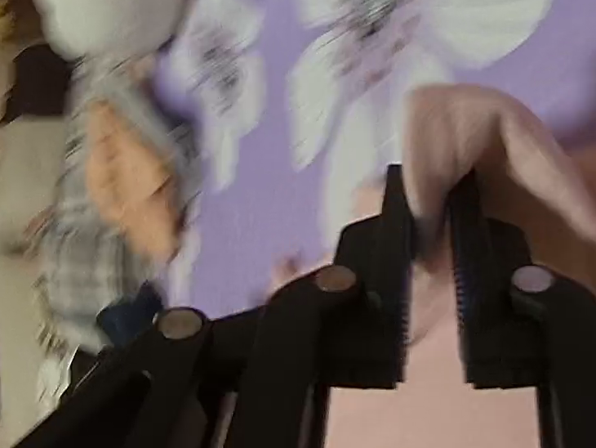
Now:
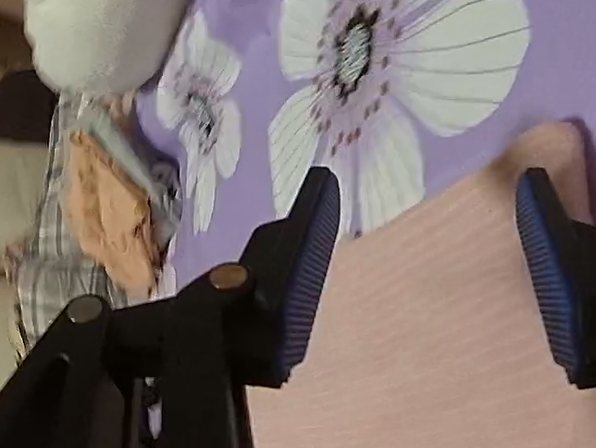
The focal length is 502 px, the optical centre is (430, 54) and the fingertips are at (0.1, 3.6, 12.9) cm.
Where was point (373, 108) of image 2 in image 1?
[399, 46]
